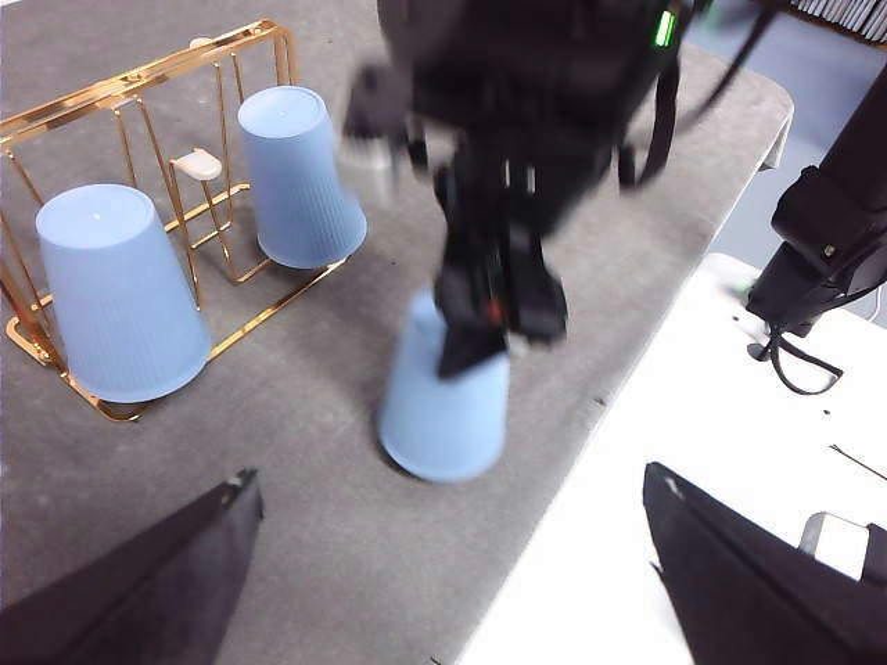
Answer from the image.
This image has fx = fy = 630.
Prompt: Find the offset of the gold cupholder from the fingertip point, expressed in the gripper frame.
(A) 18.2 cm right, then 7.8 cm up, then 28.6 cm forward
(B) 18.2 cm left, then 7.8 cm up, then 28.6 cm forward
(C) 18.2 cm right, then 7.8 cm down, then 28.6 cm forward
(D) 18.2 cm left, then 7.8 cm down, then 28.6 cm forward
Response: B

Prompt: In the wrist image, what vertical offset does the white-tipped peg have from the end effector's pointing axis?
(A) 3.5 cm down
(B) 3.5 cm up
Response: B

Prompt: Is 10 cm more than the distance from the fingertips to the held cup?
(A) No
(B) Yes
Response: A

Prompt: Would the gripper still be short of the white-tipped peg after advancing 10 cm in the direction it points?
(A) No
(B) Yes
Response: B

